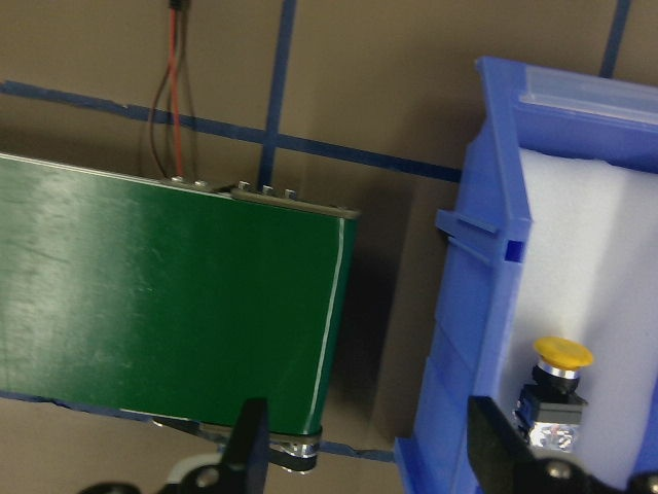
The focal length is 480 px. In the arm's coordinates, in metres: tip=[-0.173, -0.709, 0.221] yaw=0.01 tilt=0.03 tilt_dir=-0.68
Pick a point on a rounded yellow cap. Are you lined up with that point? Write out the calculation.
Rounded yellow cap: pixel (565, 354)
Going straight down, the gripper lands at: (346, 313)
Offset right in the image ≈ 0.155 m
Offset up in the image ≈ -0.037 m
Image right, in the arm's axes = (cos(yaw), sin(yaw)) = (cos(0.01), sin(0.01)) = (1.000, 0.010)
Image up, in the arm's axes = (-sin(yaw), cos(yaw)) = (-0.010, 1.000)
Move = offset right × image right + offset up × image up = 0.155 × (1.000, 0.010) + (-0.037) × (-0.010, 1.000) = (0.155, -0.035) m
Target = tip + move = (-0.173, -0.709) + (0.155, -0.035) = (-0.018, -0.744) m
Length of the move = √(0.155² + (-0.035)²) = 0.159 m
Lined up (within 0.02 m)? 0.159 ≥ 0.02, so no
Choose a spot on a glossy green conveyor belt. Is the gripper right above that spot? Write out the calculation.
Glossy green conveyor belt: pixel (158, 298)
Going straight down, the gripper lands at: (346, 313)
Offset right in the image ≈ -0.118 m
Offset up in the image ≈ 0.013 m
Image right, in the arm's axes = (cos(yaw), sin(yaw)) = (cos(0.01), sin(0.01)) = (1.000, 0.010)
Image up, in the arm's axes = (-sin(yaw), cos(yaw)) = (-0.010, 1.000)
Move = offset right × image right + offset up × image up = -0.118 × (1.000, 0.010) + 0.013 × (-0.010, 1.000) = (-0.118, 0.012) m
Target = tip + move = (-0.173, -0.709) + (-0.118, 0.012) = (-0.291, -0.697) m
Length of the move = √((-0.118)² + 0.012²) = 0.119 m
Lined up (within 0.02 m)? 0.119 ≥ 0.02, so no
